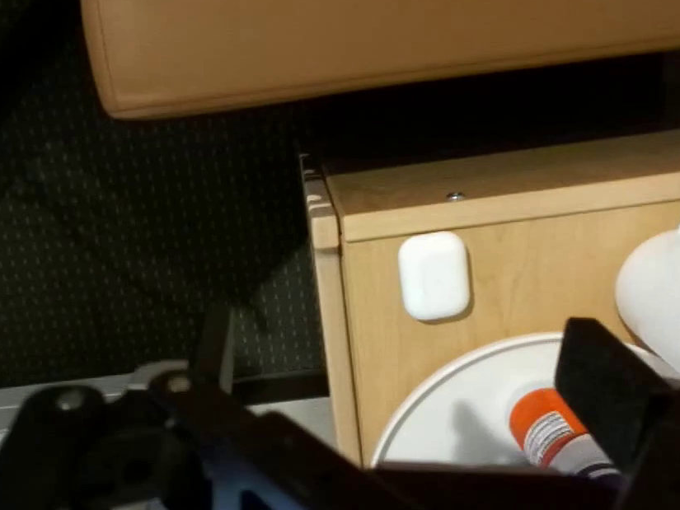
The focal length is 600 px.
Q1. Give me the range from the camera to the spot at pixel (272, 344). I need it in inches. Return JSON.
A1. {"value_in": 50.5}

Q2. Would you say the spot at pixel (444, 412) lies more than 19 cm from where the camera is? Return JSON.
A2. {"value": true}

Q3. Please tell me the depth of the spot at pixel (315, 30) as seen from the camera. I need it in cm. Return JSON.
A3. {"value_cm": 42.3}

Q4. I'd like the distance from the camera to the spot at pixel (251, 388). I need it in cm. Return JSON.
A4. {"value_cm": 127.2}

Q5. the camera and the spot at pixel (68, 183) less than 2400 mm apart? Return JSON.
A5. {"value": true}

